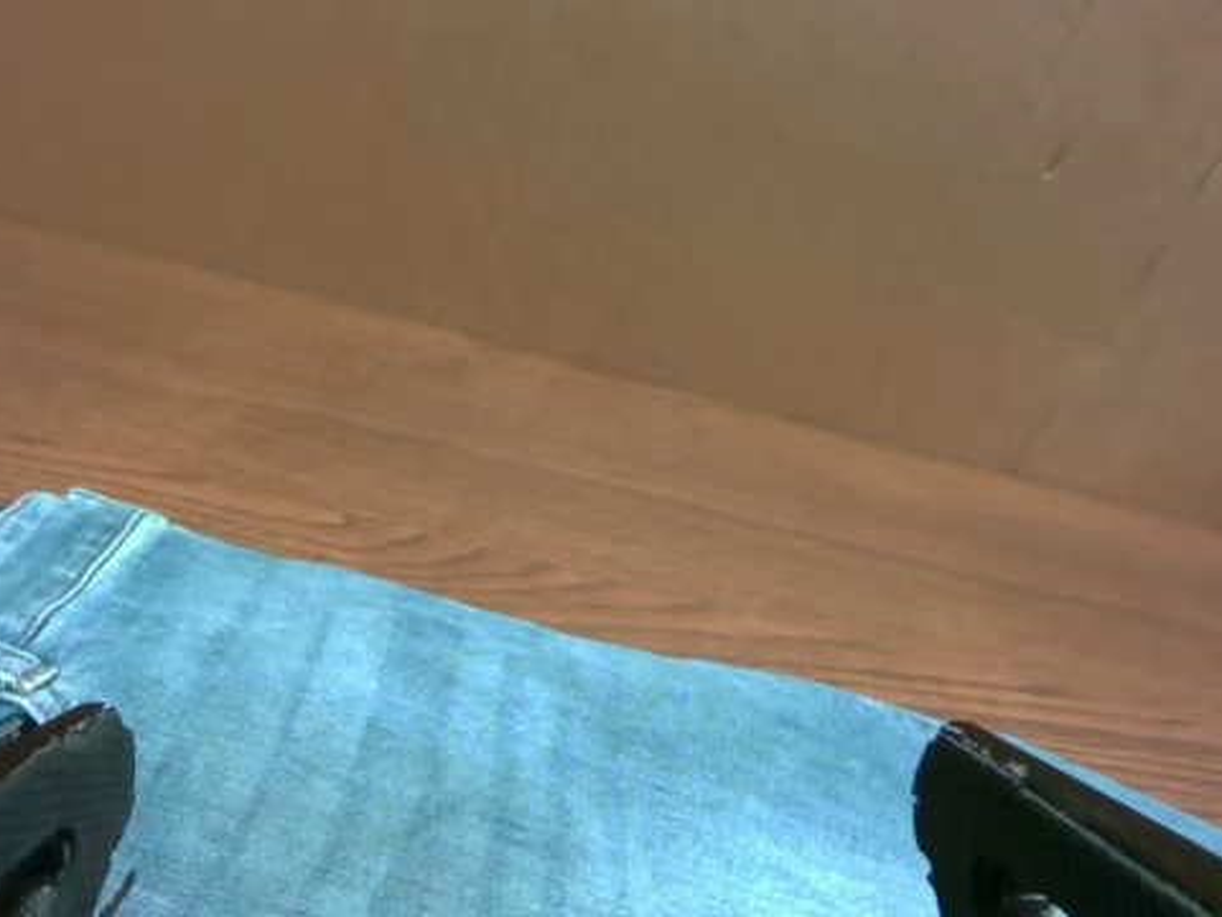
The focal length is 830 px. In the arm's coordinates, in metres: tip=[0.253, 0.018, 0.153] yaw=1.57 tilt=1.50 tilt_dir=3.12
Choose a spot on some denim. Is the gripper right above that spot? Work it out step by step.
Denim: pixel (477, 714)
Where the gripper would land: below the picture
Offset right in the picture ≈ 0.016 m
Offset up in the picture ≈ 0.129 m
Picture right, in the arm's axes = (cos(yaw), sin(yaw)) = (cos(1.57), sin(1.57)) = (0.001, 1.000)
Picture up, in the arm's axes = (-sin(yaw), cos(yaw)) = (-1.000, 0.001)
Move = offset right × picture right + offset up × picture up = 0.016 × (0.001, 1.000) + 0.129 × (-1.000, 0.001) = (-0.129, 0.016) m
Target = tip + move = (0.253, 0.018) + (-0.129, 0.016) = (0.124, 0.034) m
Distance to move = √((-0.129)² + 0.016²) = 0.130 m
Lined up (within 0.02 m)? 0.130 ≥ 0.02, so no
